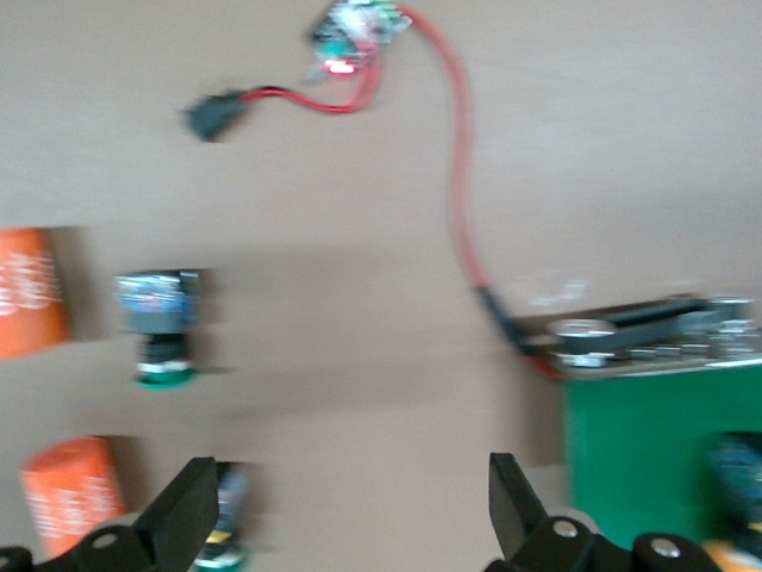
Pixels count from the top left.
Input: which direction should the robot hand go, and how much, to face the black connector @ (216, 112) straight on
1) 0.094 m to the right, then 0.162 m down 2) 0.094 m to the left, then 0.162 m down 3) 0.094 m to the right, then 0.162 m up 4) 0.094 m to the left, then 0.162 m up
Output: 4
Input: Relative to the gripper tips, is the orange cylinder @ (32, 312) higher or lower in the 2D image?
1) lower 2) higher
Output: 2
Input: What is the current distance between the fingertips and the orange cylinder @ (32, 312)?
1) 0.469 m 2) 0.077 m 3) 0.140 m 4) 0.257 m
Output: 4
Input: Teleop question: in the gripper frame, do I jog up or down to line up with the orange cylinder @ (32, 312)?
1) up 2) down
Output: 1
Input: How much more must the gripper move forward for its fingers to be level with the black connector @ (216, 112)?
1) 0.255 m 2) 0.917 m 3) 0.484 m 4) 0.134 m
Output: 4
